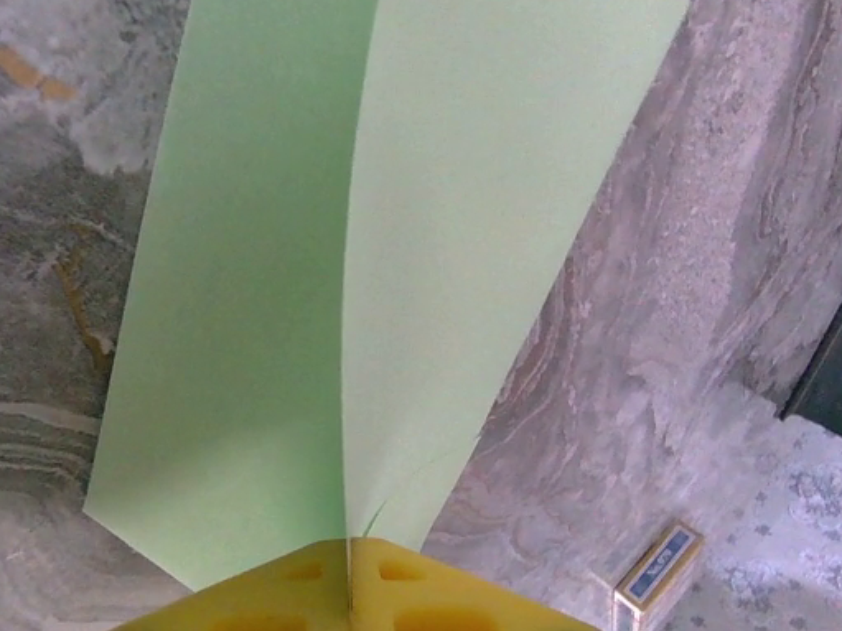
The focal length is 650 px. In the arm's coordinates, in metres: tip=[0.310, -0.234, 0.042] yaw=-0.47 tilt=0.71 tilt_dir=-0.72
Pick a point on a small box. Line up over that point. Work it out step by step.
Small box: pixel (658, 569)
Where the gripper would land: (298, 525)
Error right in the image ≈ 0.244 m
Error up in the image ≈ -0.242 m
Image right, in the arm's axes = (cos(yaw), sin(yaw)) = (cos(-0.47), sin(-0.47)) = (0.892, -0.453)
Image up, in the arm's axes = (-sin(yaw), cos(yaw)) = (0.453, 0.892)
Move = error right × image right + error up × image up = 0.244 × (0.892, -0.453) + (-0.242) × (0.453, 0.892) = (0.108, -0.326) m
Goal = tip + move = (0.310, -0.234) + (0.108, -0.326) = (0.418, -0.560) m
Length of the move = √(0.108² + (-0.326)²) = 0.343 m
Already lined up (within 0.02 m)? 0.343 ≥ 0.02, so no
